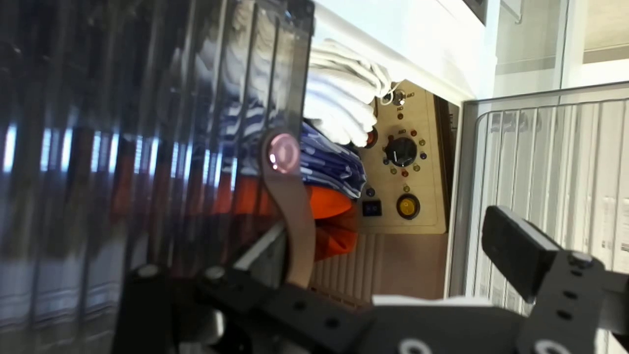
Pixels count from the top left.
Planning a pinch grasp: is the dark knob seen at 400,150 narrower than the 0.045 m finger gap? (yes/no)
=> Yes
